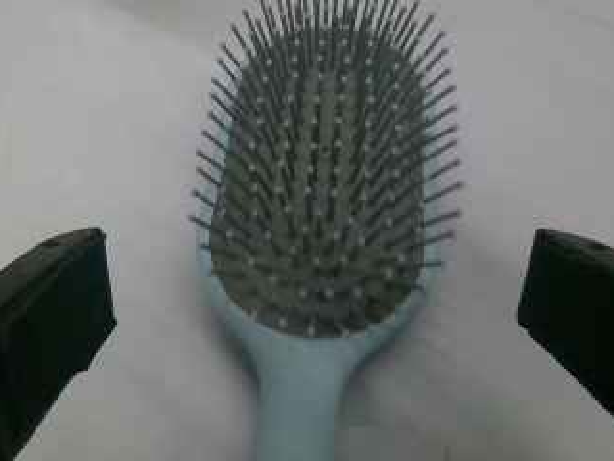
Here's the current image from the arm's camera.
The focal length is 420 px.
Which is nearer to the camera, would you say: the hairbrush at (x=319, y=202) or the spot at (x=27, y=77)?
The hairbrush at (x=319, y=202).
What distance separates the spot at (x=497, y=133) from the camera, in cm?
15.6 centimetres.
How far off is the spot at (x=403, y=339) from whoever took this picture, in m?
0.130 metres.
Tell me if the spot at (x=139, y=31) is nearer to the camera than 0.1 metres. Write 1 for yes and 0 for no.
0
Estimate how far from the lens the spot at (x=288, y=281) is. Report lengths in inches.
4.5 inches.
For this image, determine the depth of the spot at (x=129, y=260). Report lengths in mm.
137 millimetres.
